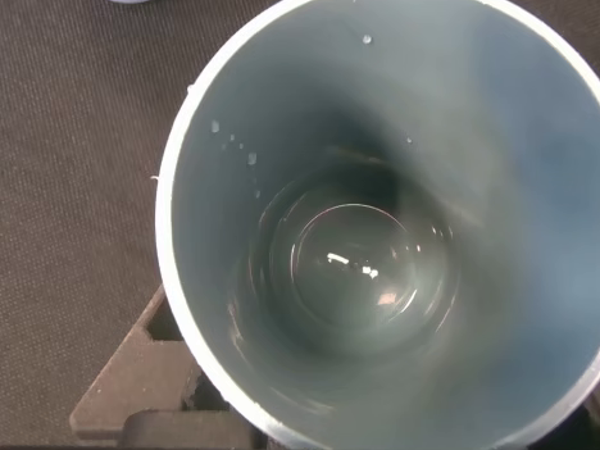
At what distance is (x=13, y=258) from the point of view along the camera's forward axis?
179 mm

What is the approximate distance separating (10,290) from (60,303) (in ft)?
0.071

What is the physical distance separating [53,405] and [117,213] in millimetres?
80

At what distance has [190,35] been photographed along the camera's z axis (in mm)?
186

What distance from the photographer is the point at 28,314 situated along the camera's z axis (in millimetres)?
176

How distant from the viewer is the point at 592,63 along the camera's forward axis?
17.0cm

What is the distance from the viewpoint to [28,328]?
0.175 m

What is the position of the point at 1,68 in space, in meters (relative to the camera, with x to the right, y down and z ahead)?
(-0.129, -0.068, 0.192)

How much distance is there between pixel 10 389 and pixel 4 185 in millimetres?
83

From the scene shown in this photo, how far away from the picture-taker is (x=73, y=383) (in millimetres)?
171

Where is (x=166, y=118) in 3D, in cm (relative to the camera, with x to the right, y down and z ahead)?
(-5.6, -4.5, 18.2)

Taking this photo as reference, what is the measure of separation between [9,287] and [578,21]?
0.869 feet

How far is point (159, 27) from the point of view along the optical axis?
7.39 inches

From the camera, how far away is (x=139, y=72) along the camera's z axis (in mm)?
186

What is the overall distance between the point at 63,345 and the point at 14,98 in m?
0.108

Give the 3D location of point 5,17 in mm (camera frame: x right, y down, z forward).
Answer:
(-130, -92, 196)

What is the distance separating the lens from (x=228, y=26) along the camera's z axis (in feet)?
0.606
